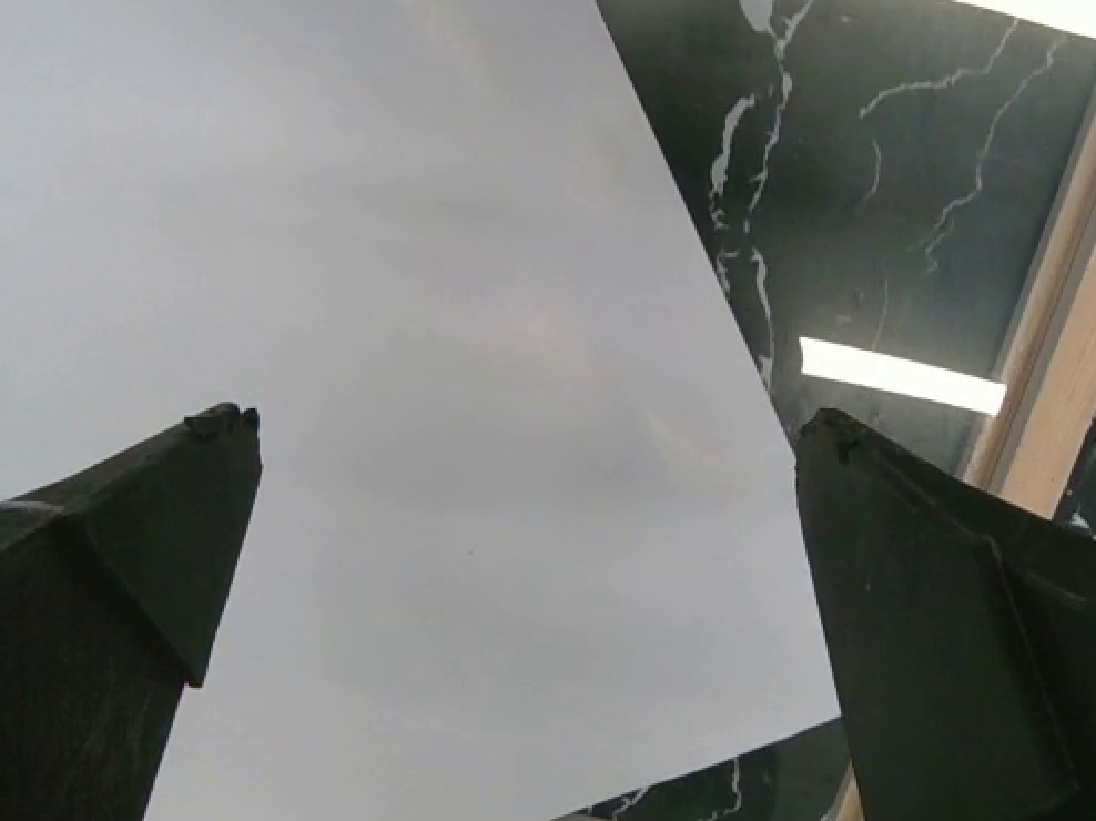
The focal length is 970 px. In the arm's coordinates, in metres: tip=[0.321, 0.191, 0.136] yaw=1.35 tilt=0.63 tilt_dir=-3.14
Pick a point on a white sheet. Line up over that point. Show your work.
White sheet: pixel (171, 18)
Where the gripper would land: (606, 268)
Offset right in the picture ≈ -0.118 m
Offset up in the picture ≈ 0.067 m
Picture right, in the arm's axes = (cos(yaw), sin(yaw)) = (cos(1.35), sin(1.35)) = (0.219, 0.976)
Picture up, in the arm's axes = (-sin(yaw), cos(yaw)) = (-0.976, 0.219)
Move = offset right × picture right + offset up × picture up = -0.118 × (0.219, 0.976) + 0.067 × (-0.976, 0.219) = (-0.091, -0.100) m
Goal = tip + move = (0.321, 0.191) + (-0.091, -0.100) = (0.230, 0.091) m
Length of the move = √((-0.091)² + (-0.100)²) = 0.135 m
Lined up to begin with (within 0.02 m)? 0.135 ≥ 0.02, so no
